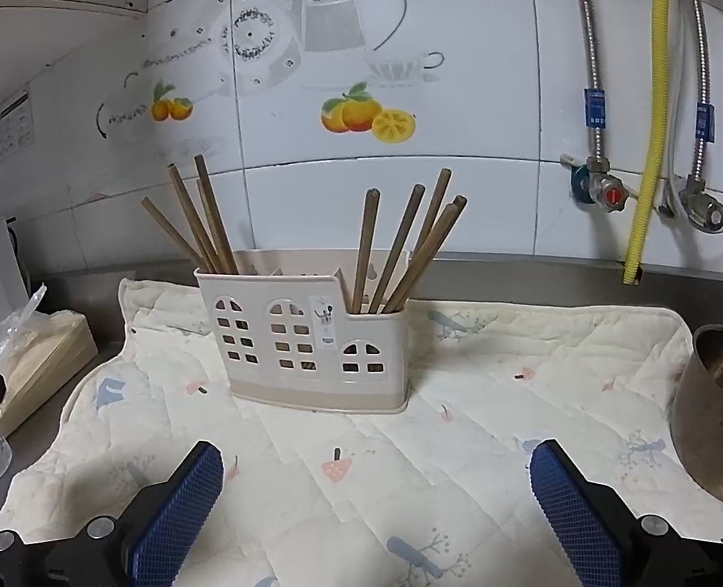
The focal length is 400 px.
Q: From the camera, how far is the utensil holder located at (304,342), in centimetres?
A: In this image, the depth of the utensil holder located at (304,342) is roughly 34.4 cm.
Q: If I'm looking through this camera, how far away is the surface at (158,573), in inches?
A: Looking through the camera, the surface at (158,573) is about 2.4 in away.
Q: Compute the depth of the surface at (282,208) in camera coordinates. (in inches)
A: Seen from the camera, the surface at (282,208) lies at a depth of 17.8 in.
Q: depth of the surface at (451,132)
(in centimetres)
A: The distance from the camera to the surface at (451,132) is 38.2 cm.
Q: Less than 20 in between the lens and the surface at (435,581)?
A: yes
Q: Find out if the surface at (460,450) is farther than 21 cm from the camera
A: yes
